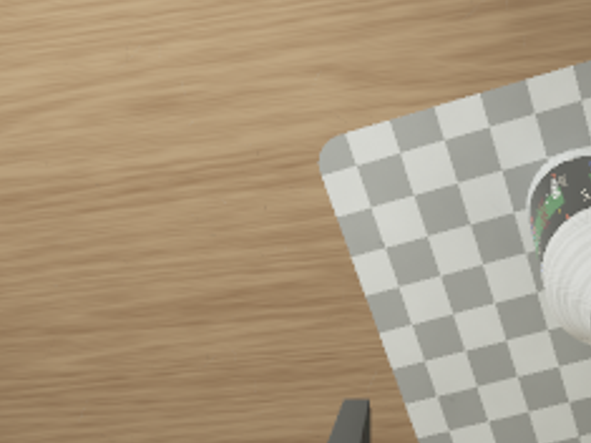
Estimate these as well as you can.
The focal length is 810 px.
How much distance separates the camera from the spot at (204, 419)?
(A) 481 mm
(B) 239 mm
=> A
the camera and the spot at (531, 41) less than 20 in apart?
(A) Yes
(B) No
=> A
